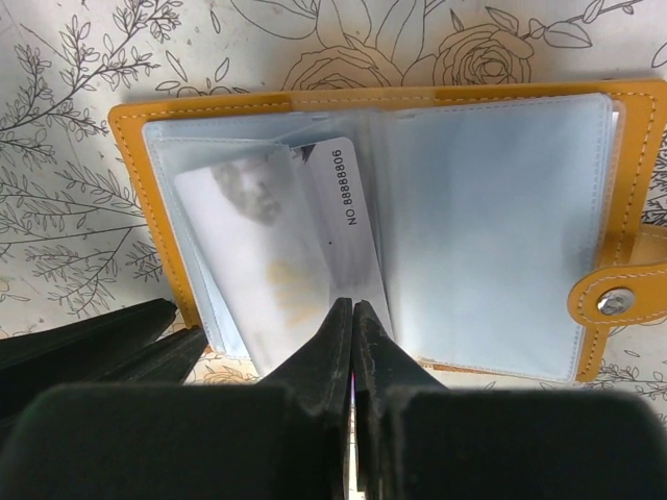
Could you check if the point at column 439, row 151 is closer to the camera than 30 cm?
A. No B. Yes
B

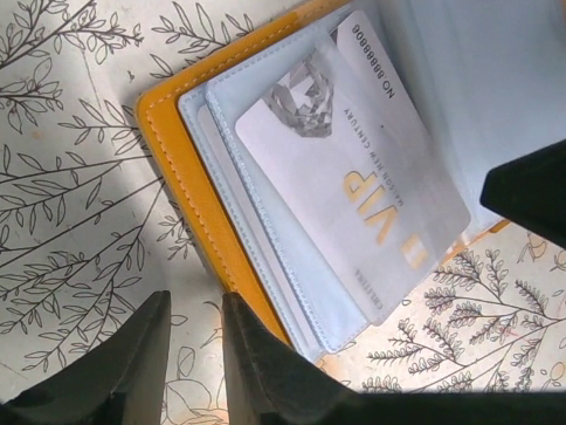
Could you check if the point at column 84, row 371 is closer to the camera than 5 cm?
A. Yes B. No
B

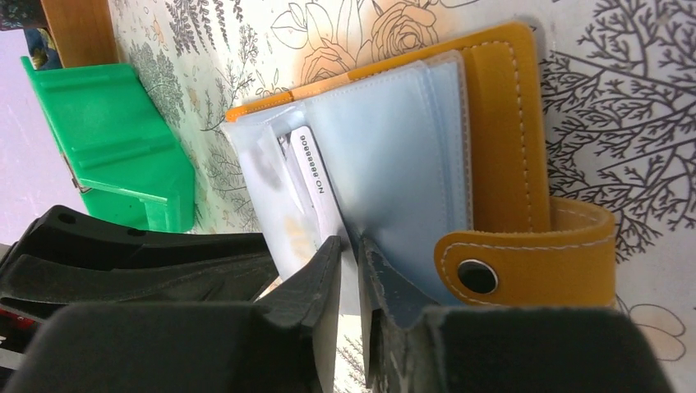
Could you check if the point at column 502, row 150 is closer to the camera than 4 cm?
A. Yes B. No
B

